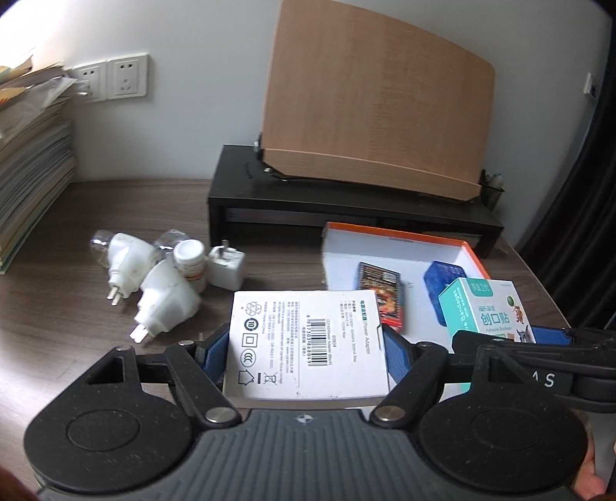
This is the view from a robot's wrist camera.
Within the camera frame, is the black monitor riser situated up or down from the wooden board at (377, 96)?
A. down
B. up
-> A
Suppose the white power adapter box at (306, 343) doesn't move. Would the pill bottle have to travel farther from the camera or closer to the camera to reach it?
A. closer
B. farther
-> A
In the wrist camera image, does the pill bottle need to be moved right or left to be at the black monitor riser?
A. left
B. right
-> B
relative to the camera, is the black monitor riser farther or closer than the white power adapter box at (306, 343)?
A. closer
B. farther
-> B
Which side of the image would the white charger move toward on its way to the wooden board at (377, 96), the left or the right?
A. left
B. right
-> B
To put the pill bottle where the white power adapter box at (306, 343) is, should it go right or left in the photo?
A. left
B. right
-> B
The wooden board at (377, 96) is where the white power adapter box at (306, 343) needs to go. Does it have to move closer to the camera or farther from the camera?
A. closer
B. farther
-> B
